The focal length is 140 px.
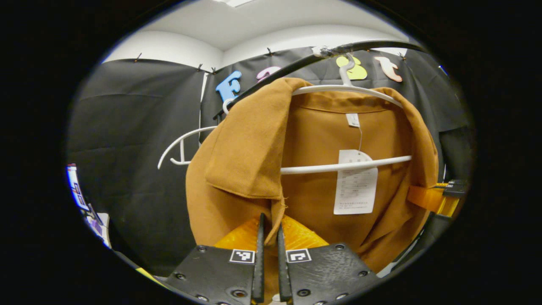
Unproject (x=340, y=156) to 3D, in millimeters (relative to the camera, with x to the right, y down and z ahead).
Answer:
(78, 1, 138)

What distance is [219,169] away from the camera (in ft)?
0.333

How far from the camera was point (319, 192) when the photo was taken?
0.479 feet

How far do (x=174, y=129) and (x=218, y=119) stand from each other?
19.83 inches

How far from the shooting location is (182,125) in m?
0.724

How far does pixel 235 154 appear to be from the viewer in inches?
4.04

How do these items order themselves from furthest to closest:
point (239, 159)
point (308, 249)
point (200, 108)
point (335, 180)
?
point (200, 108), point (335, 180), point (239, 159), point (308, 249)

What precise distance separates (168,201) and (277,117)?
2.841ft

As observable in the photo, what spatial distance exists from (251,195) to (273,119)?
0.071m

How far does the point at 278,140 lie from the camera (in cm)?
10.7

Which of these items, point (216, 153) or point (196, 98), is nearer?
point (216, 153)

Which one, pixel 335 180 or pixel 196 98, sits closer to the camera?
pixel 335 180

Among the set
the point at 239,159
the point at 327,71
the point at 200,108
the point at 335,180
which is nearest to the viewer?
the point at 239,159

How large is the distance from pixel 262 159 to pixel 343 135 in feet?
0.332

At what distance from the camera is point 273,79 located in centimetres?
20.1

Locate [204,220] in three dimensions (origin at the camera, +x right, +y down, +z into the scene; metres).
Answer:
(-0.062, 0.069, 0.102)

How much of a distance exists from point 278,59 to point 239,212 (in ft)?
3.444

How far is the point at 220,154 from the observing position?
0.349 feet

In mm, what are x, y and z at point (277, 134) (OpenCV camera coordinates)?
(6, -19, 106)

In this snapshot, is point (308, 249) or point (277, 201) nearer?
point (308, 249)

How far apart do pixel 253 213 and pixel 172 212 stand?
32.70 inches

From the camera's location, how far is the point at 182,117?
2.374 feet

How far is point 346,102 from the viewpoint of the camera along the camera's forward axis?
0.132 m
